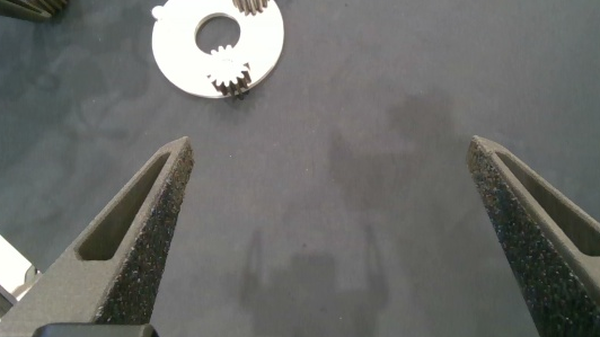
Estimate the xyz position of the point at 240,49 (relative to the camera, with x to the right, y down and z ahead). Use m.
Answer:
(-0.060, -0.120, 0.366)

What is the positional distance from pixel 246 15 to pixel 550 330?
0.36 metres

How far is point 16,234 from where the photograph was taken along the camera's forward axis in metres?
0.35

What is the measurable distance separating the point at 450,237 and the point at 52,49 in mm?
451

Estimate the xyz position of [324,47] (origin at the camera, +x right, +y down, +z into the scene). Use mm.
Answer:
(25, -124, 374)

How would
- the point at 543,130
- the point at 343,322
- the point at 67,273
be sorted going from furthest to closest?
the point at 543,130 → the point at 343,322 → the point at 67,273

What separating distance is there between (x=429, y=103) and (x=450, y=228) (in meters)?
0.12

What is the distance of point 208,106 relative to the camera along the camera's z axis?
0.37 meters

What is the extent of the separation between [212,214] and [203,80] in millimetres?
134

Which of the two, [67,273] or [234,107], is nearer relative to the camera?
[67,273]

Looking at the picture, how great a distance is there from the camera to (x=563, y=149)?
342 mm

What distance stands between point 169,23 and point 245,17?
3.12 inches

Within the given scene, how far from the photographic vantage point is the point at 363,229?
335mm

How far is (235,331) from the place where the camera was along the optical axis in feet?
1.05

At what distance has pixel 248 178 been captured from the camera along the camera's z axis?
349mm

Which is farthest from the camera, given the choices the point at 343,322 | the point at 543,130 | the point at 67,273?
the point at 543,130

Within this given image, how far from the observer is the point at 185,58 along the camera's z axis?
0.37 m

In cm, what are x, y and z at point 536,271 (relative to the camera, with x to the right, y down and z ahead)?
(5.6, 2.5, 8.8)

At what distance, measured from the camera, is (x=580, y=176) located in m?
0.34

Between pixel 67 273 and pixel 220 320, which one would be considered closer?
pixel 67 273

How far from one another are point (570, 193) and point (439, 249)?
0.13 m

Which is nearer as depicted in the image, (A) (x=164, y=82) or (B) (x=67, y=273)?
(B) (x=67, y=273)

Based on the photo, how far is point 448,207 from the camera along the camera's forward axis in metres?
0.34
